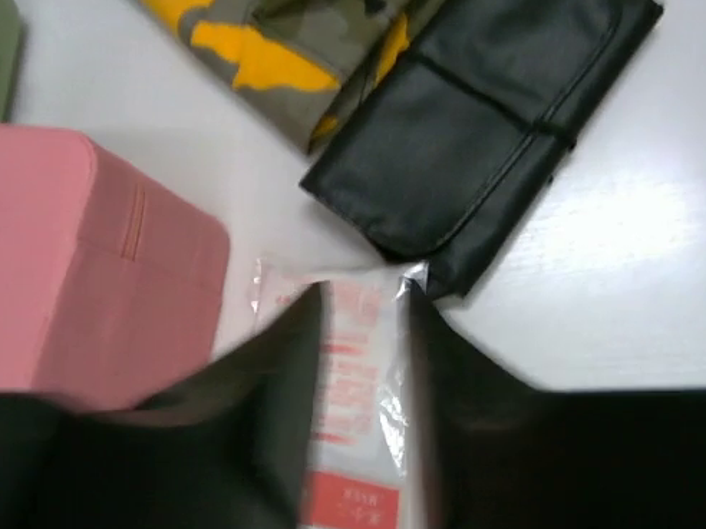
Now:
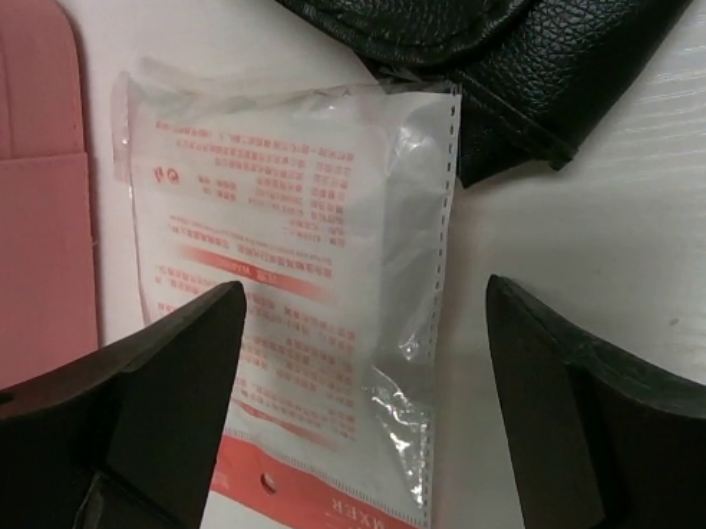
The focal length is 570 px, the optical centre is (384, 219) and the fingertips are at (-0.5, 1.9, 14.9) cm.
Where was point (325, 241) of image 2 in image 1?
[366, 325]
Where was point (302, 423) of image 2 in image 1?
[336, 432]
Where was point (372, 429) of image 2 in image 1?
[378, 426]
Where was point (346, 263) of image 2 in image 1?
[375, 334]
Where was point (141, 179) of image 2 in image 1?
[266, 301]
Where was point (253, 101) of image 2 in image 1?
[332, 269]
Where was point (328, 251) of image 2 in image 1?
[367, 330]
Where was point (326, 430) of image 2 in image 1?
[351, 434]
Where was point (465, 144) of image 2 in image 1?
[429, 285]
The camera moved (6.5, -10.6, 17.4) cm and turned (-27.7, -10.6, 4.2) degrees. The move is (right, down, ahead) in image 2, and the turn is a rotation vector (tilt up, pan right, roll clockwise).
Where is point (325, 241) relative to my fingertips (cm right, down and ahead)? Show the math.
In image 1: (366, 325)
Lens distortion: small
Without the rotation = (366, 325) rotated by (27.7, 10.6, -4.2) degrees = (473, 39)
Shift in y = 39 - 241 = -202 px
Pixels from centre = 39 - 219 = -180 px
Depth = (focal length · move down - pixels from centre · move ahead) / shift = (570 · (-10.6) - (-180) · 17.4) / (-202) = (-6042 - (-3132)) / (-202) = -2910 / (-202) = 14.4 cm
Right of the camera = (x - centre x) · depth / focal length = (325 - 384) · 14.4 / 570 = -1.5 cm
Down from the camera = (y - centre y) · depth / focal length = (241 - 219) · 14.4 / 570 = 0.6 cm
From the fingertips = (right, down, depth) - fingertips = (-1.5, 0.6, 14.4) - (-0.5, 1.9, 14.9) = (-1.0, -1.3, -0.5) cm
Would closing now pinch that exact spot? maybe
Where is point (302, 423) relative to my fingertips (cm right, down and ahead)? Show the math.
In image 1: (336, 432)
Lens distortion: small
Without the rotation = (336, 432) rotated by (27.7, 10.6, -4.2) degrees = (448, 145)
Shift in y = 145 - 423 = -278 px
Pixels from centre = 145 - 219 = -74 px
Depth = (focal length · move down - pixels from centre · move ahead) / shift = (570 · (-10.6) - (-74) · 17.4) / (-278) = (-6042 - (-1287.6)) / (-278) = -4754.4 / (-278) = 17.1 cm
Right of the camera = (x - centre x) · depth / focal length = (302 - 384) · 17.1 / 570 = -2.5 cm
Down from the camera = (y - centre y) · depth / focal length = (423 - 219) · 17.1 / 570 = 6.1 cm
From the fingertips = (right, down, depth) - fingertips = (-2.5, 6.1, 17.1) - (-0.5, 1.9, 14.9) = (-2.0, 4.2, 2.2) cm
Would closing now pinch that exact spot? no
